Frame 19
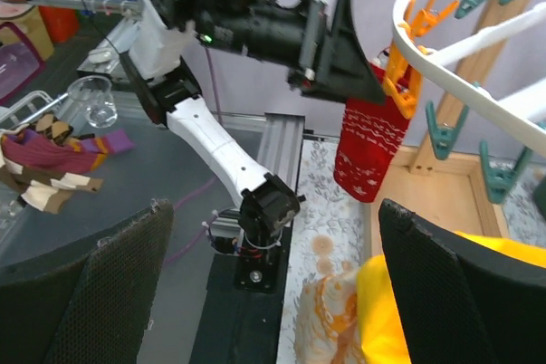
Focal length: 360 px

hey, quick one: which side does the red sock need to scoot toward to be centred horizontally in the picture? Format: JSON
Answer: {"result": "left"}
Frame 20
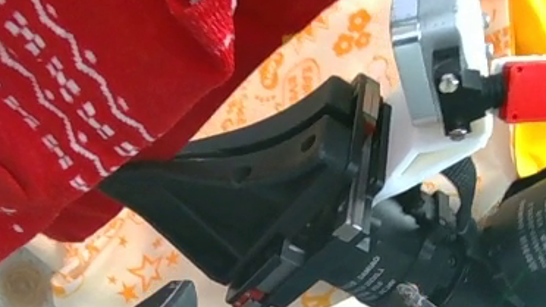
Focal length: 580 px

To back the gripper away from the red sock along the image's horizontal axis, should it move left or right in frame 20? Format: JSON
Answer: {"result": "right"}
